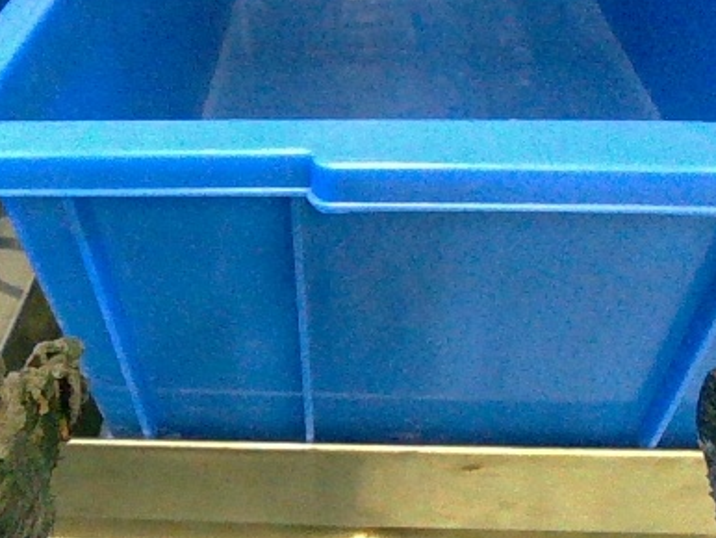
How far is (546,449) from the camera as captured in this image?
0.913 feet

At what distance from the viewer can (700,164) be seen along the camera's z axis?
184 millimetres

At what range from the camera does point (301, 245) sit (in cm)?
21.6

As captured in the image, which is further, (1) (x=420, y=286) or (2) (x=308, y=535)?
(2) (x=308, y=535)

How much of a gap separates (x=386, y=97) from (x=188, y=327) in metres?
0.321

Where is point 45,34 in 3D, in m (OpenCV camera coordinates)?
(-0.109, -0.082, 0.247)

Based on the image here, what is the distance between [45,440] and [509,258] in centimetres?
15.8

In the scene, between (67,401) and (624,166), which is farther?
(624,166)

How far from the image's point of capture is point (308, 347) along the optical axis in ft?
0.849

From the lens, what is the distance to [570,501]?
11.71 inches

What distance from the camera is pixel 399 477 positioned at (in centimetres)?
29.1

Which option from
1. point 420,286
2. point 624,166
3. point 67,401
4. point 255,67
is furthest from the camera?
point 255,67

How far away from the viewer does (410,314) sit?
9.67 inches

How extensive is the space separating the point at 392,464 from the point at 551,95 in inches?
13.38

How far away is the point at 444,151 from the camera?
0.610ft

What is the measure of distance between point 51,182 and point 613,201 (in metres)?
0.146

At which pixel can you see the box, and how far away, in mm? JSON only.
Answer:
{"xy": [358, 164], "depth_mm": 182}

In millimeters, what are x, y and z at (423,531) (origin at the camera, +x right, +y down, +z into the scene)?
(27, 108, 315)
